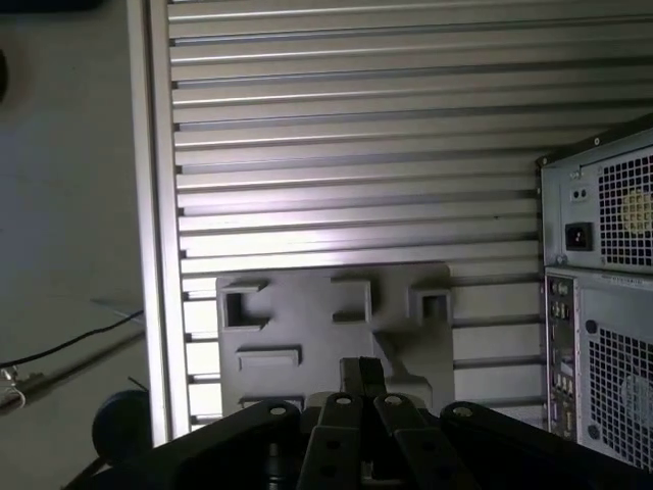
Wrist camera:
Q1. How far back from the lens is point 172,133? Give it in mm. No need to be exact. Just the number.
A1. 378

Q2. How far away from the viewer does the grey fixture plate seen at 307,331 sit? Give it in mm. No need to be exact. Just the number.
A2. 372

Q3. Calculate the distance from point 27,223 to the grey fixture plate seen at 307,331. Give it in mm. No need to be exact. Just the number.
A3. 1198

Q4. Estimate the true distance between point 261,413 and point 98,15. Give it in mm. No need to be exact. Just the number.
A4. 1444

